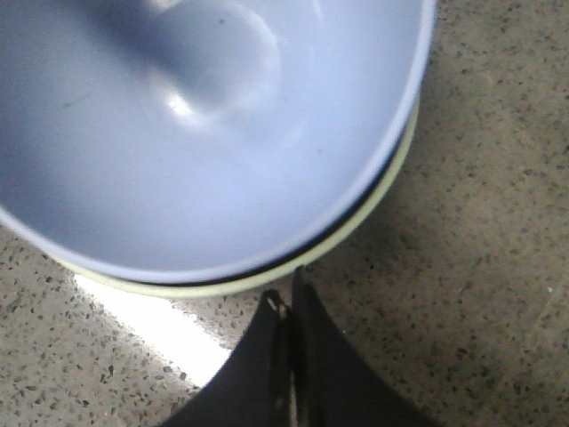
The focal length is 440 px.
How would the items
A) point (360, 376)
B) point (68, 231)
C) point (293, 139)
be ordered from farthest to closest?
point (293, 139)
point (68, 231)
point (360, 376)

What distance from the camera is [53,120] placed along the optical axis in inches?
5.96

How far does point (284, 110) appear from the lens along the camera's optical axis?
0.172 metres

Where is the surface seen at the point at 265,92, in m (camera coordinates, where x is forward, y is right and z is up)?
(0.177, -0.007, 0.045)

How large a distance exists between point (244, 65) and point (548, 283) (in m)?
0.147

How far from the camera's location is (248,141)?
0.568ft

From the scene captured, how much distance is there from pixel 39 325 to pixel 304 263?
0.120 m

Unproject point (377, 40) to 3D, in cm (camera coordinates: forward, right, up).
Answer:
(13.6, 3.0, 5.0)

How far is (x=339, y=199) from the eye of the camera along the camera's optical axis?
121 mm

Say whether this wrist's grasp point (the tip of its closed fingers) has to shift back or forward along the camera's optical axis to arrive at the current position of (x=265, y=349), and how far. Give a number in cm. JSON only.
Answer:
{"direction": "back", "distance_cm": 3.3}

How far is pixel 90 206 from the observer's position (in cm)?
14.1

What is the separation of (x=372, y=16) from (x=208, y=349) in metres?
0.132

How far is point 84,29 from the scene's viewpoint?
0.529ft

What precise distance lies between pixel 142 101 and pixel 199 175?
0.040 m

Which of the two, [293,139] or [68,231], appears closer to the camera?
[68,231]

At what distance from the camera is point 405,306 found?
0.170 meters

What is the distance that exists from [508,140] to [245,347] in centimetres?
15.5

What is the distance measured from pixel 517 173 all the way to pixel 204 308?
0.139 metres

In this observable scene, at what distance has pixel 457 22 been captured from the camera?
20.2 cm

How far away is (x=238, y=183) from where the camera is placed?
0.161 m

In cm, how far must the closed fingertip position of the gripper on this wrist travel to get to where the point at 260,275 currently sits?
1.6

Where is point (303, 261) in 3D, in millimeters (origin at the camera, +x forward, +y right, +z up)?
(121, 6, -16)

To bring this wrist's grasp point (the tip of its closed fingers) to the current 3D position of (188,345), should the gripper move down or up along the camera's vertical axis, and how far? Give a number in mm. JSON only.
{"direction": "down", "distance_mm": 23}

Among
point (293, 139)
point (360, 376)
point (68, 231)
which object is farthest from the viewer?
point (293, 139)

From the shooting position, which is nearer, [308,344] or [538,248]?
[308,344]

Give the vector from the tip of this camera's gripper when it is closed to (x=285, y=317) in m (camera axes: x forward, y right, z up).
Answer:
(-0.020, -0.002, 0.007)

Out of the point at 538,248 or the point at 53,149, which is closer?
the point at 53,149
